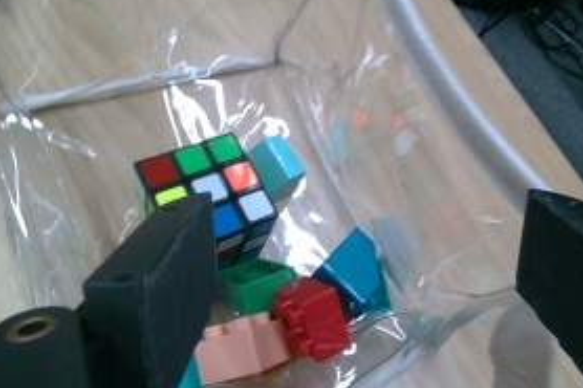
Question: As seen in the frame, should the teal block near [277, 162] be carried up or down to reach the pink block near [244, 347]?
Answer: down

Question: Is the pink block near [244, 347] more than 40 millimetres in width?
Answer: no

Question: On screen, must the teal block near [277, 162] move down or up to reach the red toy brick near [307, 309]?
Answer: down

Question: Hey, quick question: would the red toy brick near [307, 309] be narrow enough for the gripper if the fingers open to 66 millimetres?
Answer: yes

